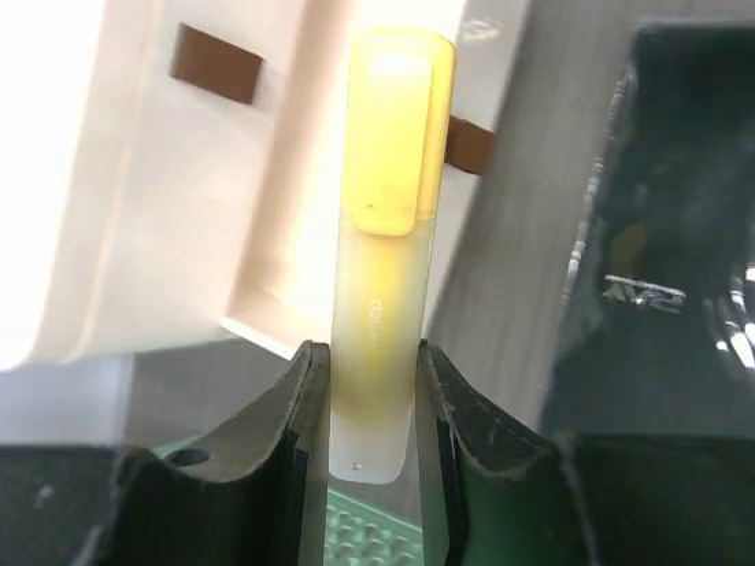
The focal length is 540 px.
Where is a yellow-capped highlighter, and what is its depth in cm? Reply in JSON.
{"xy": [400, 88], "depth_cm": 10.9}
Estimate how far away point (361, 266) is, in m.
0.124
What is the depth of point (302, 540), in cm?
7.9
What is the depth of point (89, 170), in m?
0.190
